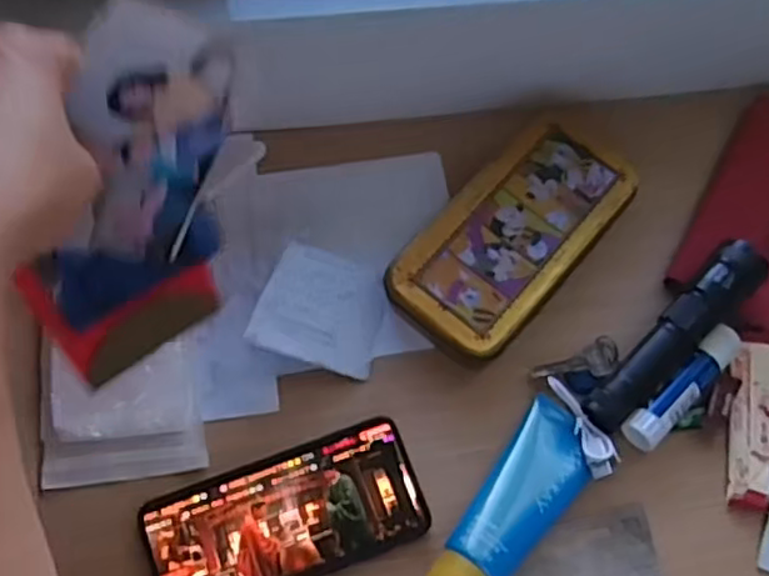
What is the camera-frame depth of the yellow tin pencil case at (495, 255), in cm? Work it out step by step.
Opposite edges: (591, 144), (425, 332)
Actual size across the line of sight ≈ 16.9 cm
Size in pixels = √((591 − 425)² + (332 − 144)²) = 251 px
Focal length ≈ 770 px
Distance = focal length × actual size / size in pixels = 770 × 16.9 / 251 = 51.8 cm
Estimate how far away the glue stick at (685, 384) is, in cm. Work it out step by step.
Opposite edges: (737, 334), (632, 445)
Actual size across the line of sight ≈ 10.0 cm
Size in pixels = √((737 − 632)² + (445 − 334)²) = 153 px
Distance = focal length × actual size / size in pixels = 770 × 10.0 / 153 = 50.3 cm
